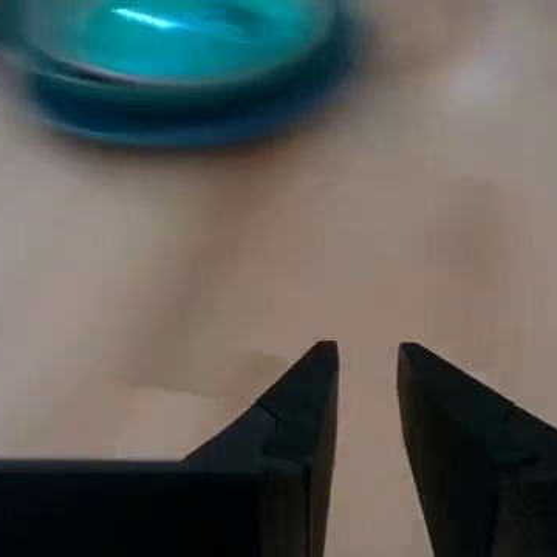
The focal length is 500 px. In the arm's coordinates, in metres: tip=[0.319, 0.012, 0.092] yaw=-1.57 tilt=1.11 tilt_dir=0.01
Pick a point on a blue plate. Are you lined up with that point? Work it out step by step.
Blue plate: at (234, 126)
Going straight down, the gripper lands at: (360, 523)
Error right in the picture ≈ -0.069 m
Error up in the picture ≈ 0.217 m
Picture right, in the arm's axes = (cos(yaw), sin(yaw)) = (cos(-1.57), sin(-1.57)) = (0.001, -1.000)
Picture up, in the arm's axes = (-sin(yaw), cos(yaw)) = (1.000, 0.001)
Move = error right · picture right + error up · picture up = -0.069 · (0.001, -1.000) + 0.217 · (1.000, 0.001) = (0.217, 0.069) m
Goal = tip + move = (0.319, 0.012) + (0.217, 0.069) = (0.536, 0.081) m
Distance to move = √(0.217² + 0.069²) = 0.228 m
Lined up (within 0.02 m)? 0.228 ≥ 0.02, so no
